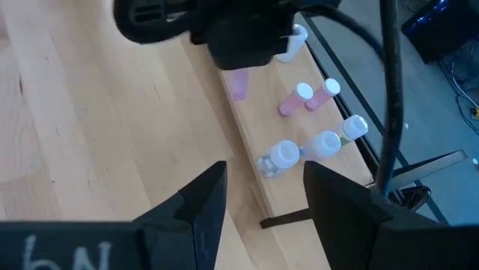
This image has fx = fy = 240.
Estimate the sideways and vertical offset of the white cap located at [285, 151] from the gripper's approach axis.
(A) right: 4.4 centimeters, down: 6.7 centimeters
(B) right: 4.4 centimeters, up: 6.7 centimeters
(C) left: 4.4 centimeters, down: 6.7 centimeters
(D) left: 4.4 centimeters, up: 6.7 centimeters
A
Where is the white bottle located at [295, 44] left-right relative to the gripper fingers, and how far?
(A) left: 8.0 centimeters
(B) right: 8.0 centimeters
B
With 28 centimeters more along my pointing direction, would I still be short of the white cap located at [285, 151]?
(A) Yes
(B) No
B
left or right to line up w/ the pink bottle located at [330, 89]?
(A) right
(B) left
A
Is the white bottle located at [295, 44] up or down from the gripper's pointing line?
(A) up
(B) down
A
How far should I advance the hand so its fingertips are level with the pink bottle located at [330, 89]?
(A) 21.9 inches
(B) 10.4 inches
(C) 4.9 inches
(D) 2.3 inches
B
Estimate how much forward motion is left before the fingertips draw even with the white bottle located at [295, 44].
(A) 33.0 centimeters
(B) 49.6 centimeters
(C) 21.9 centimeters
A
